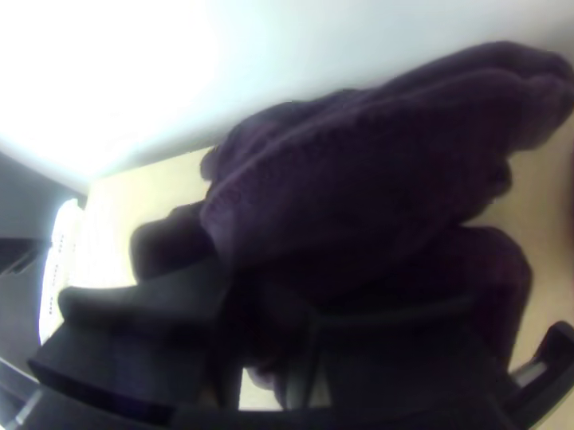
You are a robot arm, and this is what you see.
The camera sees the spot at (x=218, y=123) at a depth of 55.4 cm.
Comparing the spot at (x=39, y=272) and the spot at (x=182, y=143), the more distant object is the spot at (x=39, y=272).
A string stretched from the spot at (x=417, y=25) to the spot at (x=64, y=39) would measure 59.5 cm.
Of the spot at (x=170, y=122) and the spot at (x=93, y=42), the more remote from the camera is the spot at (x=170, y=122).
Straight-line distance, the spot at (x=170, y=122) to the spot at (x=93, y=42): 26.5 cm.
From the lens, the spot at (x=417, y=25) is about 27.7 cm away.
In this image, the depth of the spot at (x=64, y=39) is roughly 29.4 cm.
